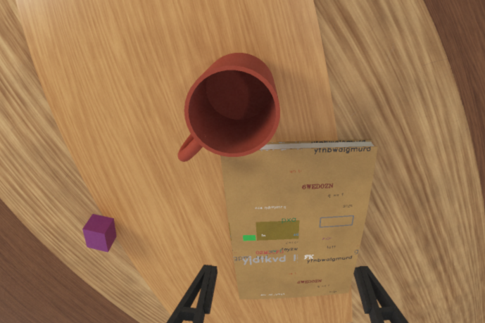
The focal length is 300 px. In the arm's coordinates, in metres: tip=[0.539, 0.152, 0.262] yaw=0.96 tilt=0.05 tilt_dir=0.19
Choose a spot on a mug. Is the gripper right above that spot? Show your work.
Mug: pixel (231, 108)
Going straight down, the gripper lands at: (271, 126)
Gap right in the picture ≈ -0.039 m
Gap up in the picture ≈ 0.020 m
Picture right, in the arm's axes = (cos(yaw), sin(yaw)) = (cos(0.96), sin(0.96)) = (0.574, 0.819)
Picture up, in the arm's axes = (-sin(yaw), cos(yaw)) = (-0.819, 0.574)
Move = gap right × picture right + gap up × picture up = -0.039 × (0.574, 0.819) + 0.020 × (-0.819, 0.574) = (-0.039, -0.020) m
Goal = tip + move = (0.539, 0.152) + (-0.039, -0.020) = (0.500, 0.132) m
Length of the move = √((-0.039)² + (-0.020)²) = 0.044 m
Lined up (within 0.02 m)? 0.044 ≥ 0.02, so no
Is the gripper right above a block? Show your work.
Block: pixel (99, 232)
Going straight down, the gripper lands at: (271, 126)
Gap right in the picture ≈ -0.205 m
Gap up in the picture ≈ -0.119 m
Picture right, in the arm's axes = (cos(yaw), sin(yaw)) = (cos(0.96), sin(0.96)) = (0.574, 0.819)
Picture up, in the arm's axes = (-sin(yaw), cos(yaw)) = (-0.819, 0.574)
Move = gap right × picture right + gap up × picture up = -0.205 × (0.574, 0.819) + (-0.119) × (-0.819, 0.574) = (-0.020, -0.236) m
Goal = tip + move = (0.539, 0.152) + (-0.020, -0.236) = (0.519, -0.084) m
Length of the move = √((-0.020)² + (-0.236)²) = 0.237 m
Lined up (within 0.02 m)? 0.237 ≥ 0.02, so no
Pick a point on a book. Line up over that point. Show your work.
Book: pixel (298, 216)
Going straight down, the gripper lands at: (271, 126)
Gap right in the picture ≈ 0.031 m
Gap up in the picture ≈ -0.097 m
Picture right, in the arm's axes = (cos(yaw), sin(yaw)) = (cos(0.96), sin(0.96)) = (0.574, 0.819)
Picture up, in the arm's axes = (-sin(yaw), cos(yaw)) = (-0.819, 0.574)
Move = gap right × picture right + gap up × picture up = 0.031 × (0.574, 0.819) + (-0.097) × (-0.819, 0.574) = (0.097, -0.030) m
Goal = tip + move = (0.539, 0.152) + (0.097, -0.030) = (0.636, 0.122) m
Length of the move = √(0.097² + (-0.030)²) = 0.102 m
Lined up before the move (within 0.02 m)? 0.102 ≥ 0.02, so no
